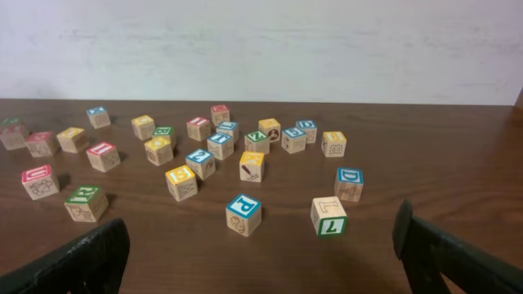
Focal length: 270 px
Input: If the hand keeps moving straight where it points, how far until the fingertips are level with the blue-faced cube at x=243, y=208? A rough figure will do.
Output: 16 cm
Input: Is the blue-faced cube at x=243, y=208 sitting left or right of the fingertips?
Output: left
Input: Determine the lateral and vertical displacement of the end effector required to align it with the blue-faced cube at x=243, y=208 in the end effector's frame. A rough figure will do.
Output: 2 cm to the left / 11 cm down
